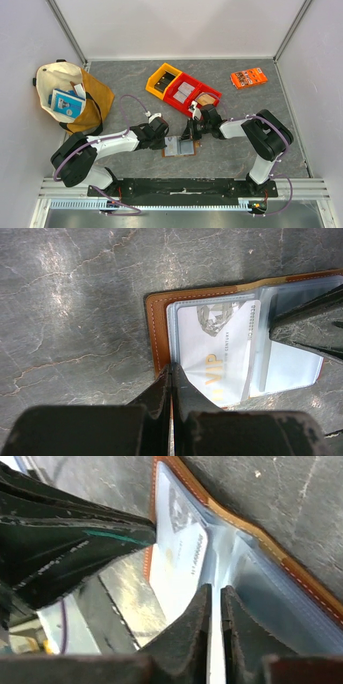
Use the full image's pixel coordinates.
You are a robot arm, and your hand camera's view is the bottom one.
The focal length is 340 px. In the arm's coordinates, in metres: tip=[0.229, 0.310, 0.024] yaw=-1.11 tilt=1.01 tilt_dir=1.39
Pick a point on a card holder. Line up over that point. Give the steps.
Card holder: at (309, 582)
Going straight down, the gripper lands at: (242, 582)
Error right in the picture ≈ 0.039 m
Error up in the picture ≈ 0.015 m
Picture right, in the arm's axes = (cos(yaw), sin(yaw)) = (cos(-1.11), sin(-1.11)) = (0.445, -0.896)
Picture up, in the arm's axes = (-sin(yaw), cos(yaw)) = (0.896, 0.445)
Move = error right · picture right + error up · picture up = 0.039 · (0.445, -0.896) + 0.015 · (0.896, 0.445) = (0.031, -0.028) m
New position = tip + move = (0.229, 0.310) + (0.031, -0.028) = (0.260, 0.282) m
Distance to move = √(0.031² + (-0.028)²) = 0.042 m
Lined up before moving (within 0.02 m)? 0.042 ≥ 0.02, so no
